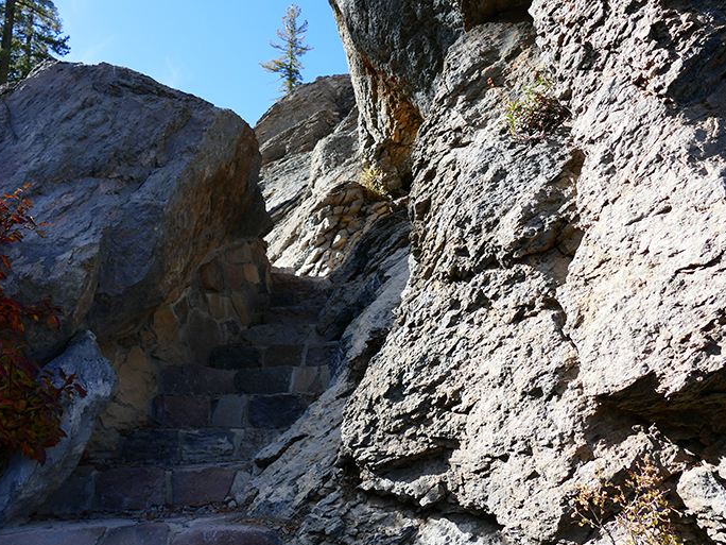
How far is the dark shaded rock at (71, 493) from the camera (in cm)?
293.8
